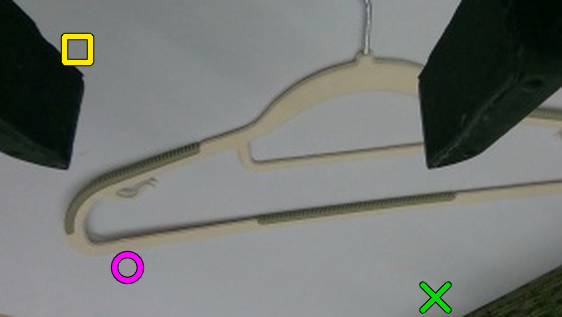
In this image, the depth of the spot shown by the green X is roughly 40cm.
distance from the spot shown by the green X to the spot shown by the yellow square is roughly 38cm
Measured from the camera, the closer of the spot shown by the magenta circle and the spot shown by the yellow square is the spot shown by the yellow square.
